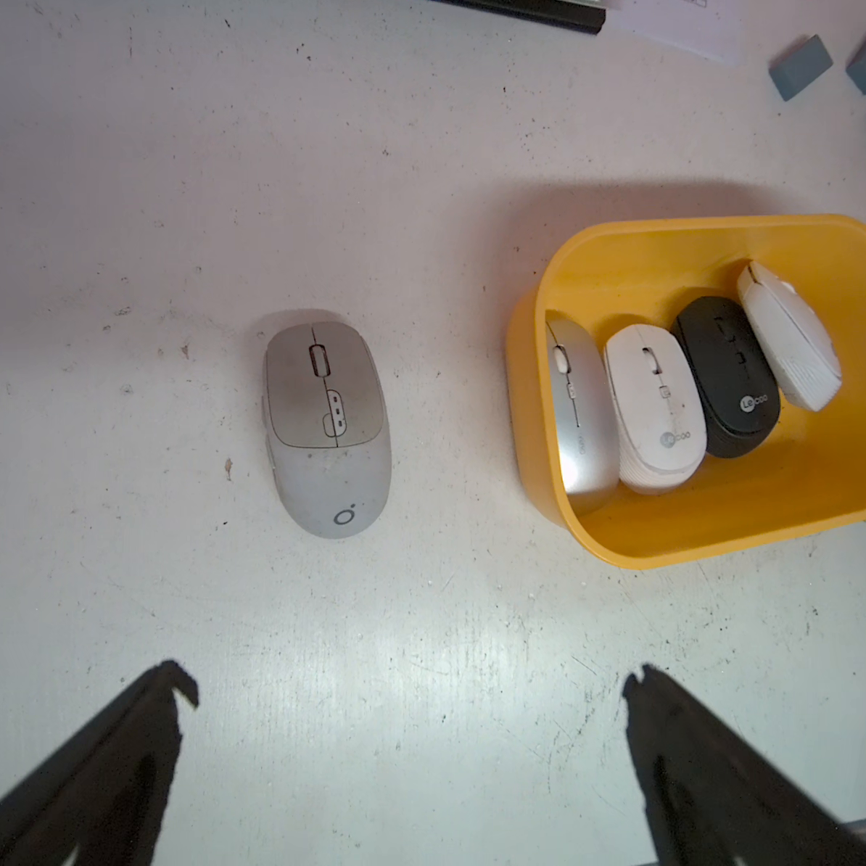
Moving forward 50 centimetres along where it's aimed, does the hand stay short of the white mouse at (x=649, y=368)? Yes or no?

no

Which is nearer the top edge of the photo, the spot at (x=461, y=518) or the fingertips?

the spot at (x=461, y=518)

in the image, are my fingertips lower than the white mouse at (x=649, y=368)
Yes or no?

yes

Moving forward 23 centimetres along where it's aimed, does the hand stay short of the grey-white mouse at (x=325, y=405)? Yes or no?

no

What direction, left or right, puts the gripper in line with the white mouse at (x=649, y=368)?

right

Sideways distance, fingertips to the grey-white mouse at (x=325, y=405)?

left by 3.8 centimetres

